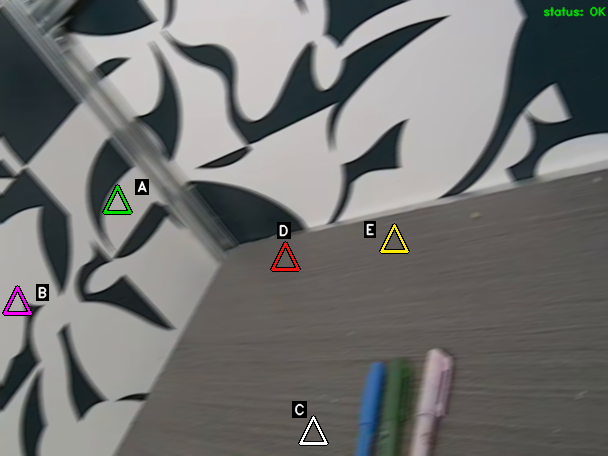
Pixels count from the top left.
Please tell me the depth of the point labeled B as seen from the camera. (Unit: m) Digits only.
0.65
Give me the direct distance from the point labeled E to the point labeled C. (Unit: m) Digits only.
0.22
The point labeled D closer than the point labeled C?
no
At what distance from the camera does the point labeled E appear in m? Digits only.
0.66
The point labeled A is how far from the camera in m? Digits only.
0.79
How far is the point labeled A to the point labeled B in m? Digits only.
0.20
